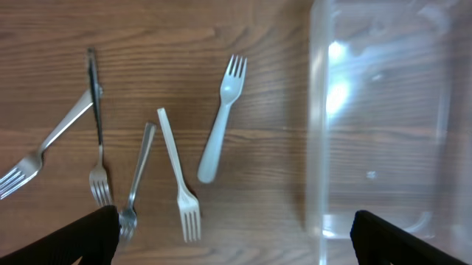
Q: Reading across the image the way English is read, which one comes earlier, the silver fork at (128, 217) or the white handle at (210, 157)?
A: The silver fork
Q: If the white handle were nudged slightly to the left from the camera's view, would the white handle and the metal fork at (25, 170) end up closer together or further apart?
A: Closer together
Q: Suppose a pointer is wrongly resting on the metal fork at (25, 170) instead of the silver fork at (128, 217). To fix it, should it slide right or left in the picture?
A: Right
